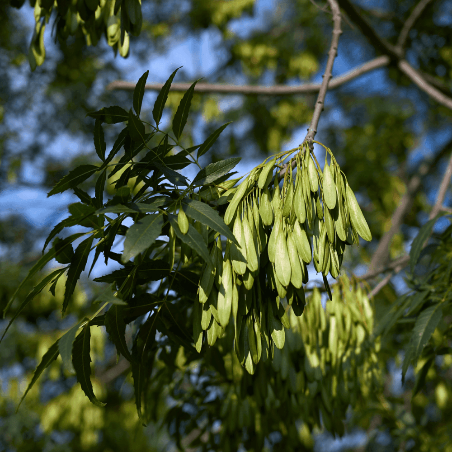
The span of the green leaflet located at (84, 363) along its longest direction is 4.7 centimetres.
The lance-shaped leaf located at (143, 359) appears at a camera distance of 39.9 centimetres.
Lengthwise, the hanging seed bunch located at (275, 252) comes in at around 13.7 centimetres.
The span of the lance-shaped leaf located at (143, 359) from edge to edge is 1.4 centimetres.
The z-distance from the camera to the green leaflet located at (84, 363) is 36.5 centimetres.
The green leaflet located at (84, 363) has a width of 1.0 centimetres.
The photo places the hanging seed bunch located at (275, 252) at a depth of 35.1 centimetres.
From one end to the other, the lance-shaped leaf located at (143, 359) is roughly 6.9 centimetres.
